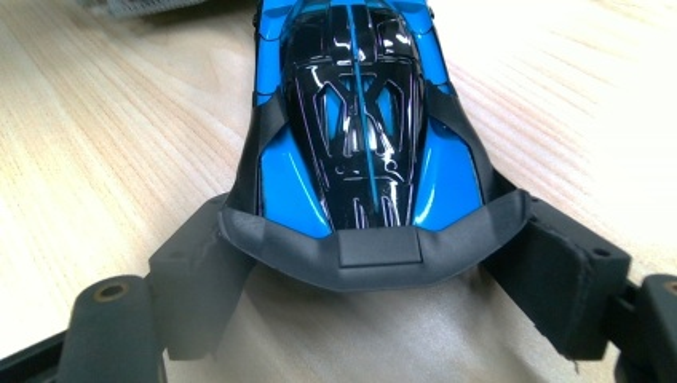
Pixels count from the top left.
Work out how far the spot at (323, 252) is from the camera's viewpoint. (in cm) Leave out the unit.
=> 7.2
Work out how far the blue toy car at (363, 120) is from the camera's viewpoint. (in cm) Leave out the unit.
=> 9.1
Work out how far the spot at (431, 197) is from the camera's viewpoint. (in cm) Leave out the unit.
=> 8.2
